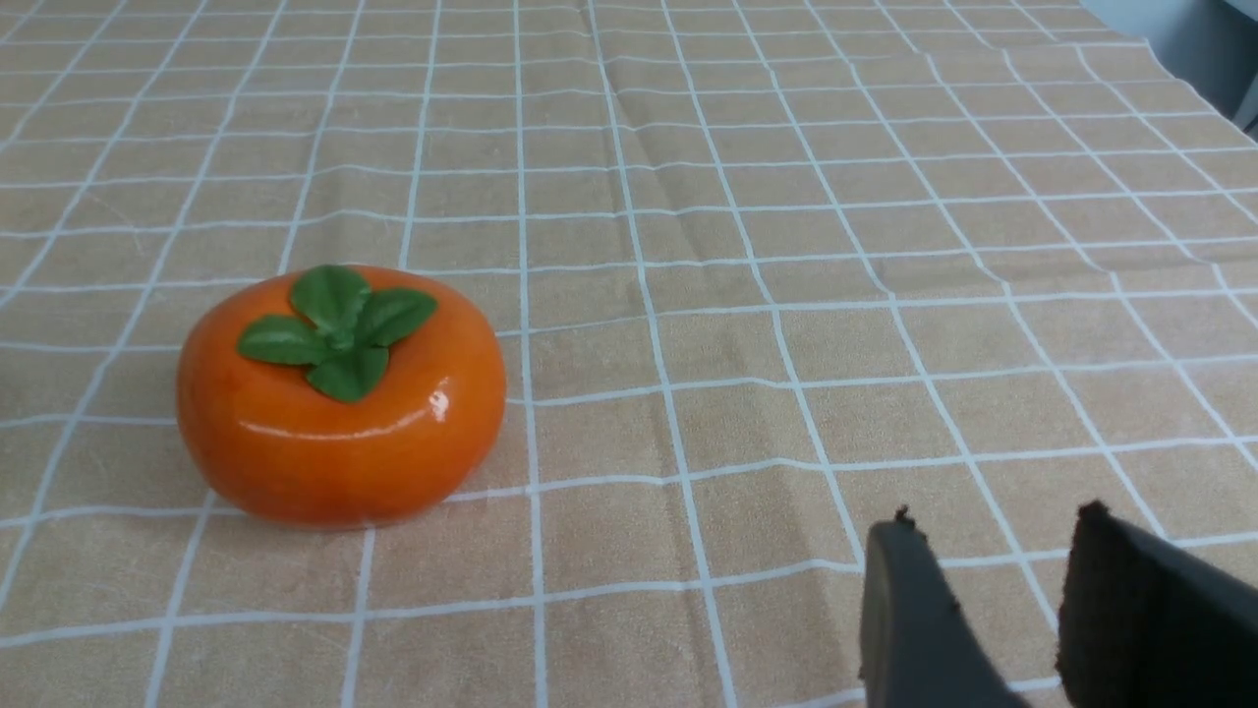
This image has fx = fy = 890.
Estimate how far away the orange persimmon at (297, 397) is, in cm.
23.1
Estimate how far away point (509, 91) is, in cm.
47.6
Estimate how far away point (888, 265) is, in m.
0.369
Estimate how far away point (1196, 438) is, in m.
0.300
